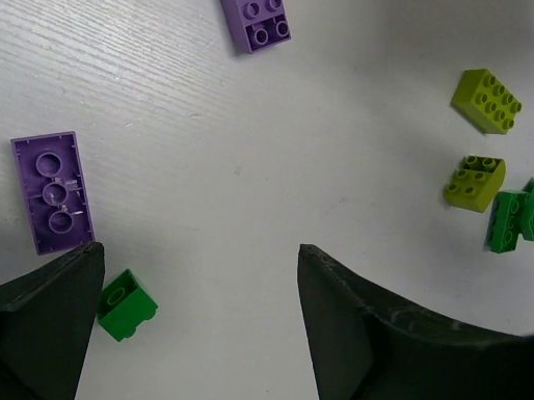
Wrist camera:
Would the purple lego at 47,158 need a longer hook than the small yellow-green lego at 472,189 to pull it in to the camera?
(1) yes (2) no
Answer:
(2) no
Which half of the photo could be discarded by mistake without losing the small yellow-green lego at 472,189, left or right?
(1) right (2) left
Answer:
(2) left
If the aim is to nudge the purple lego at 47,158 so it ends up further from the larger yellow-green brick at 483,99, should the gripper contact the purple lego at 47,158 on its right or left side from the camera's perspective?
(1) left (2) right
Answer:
(2) right
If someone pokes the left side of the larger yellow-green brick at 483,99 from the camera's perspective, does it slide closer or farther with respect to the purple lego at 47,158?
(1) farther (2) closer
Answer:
(1) farther
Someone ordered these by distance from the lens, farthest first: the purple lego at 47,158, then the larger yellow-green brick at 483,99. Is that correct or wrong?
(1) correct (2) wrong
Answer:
(2) wrong
